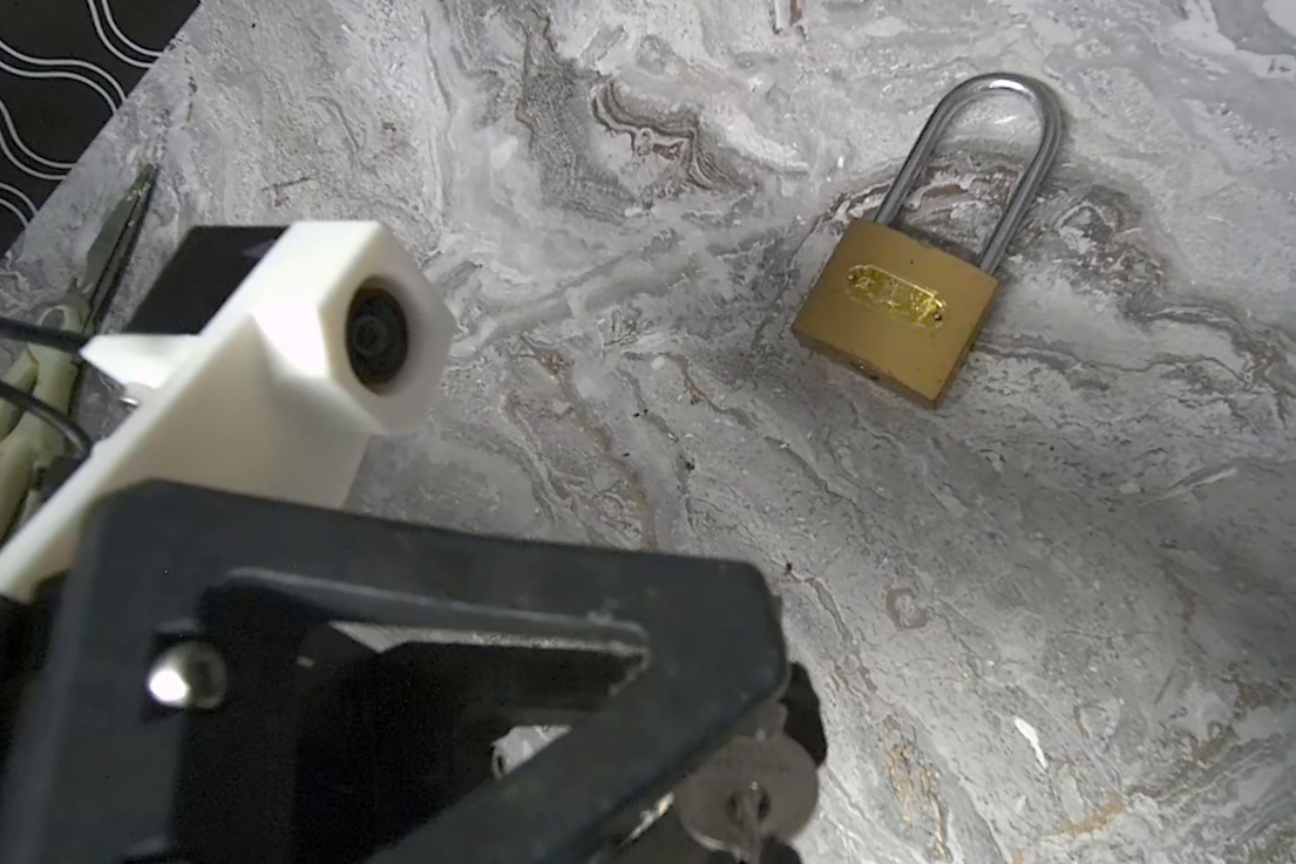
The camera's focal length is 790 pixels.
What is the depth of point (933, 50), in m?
0.301
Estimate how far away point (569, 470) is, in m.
0.298
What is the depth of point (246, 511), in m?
0.091
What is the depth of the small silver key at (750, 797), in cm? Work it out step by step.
Actual span ≈ 1.8 cm
Edge pixels: (700, 843), (805, 750)
Span in the image = sqrt((805 - 700)^2 + (843 - 750)^2) = 140 px
Distance = focal length * actual span / span in the image = 790 * 1.8 / 140 = 10.2 cm
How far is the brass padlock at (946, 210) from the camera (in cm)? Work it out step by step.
Actual span ≈ 12.0 cm
Edge pixels: (862, 372), (1017, 75)
Span in the image = sqrt((1017 - 862)^2 + (372 - 75)^2) = 335 px
Distance = focal length * actual span / span in the image = 790 * 12.0 / 335 = 28.3 cm
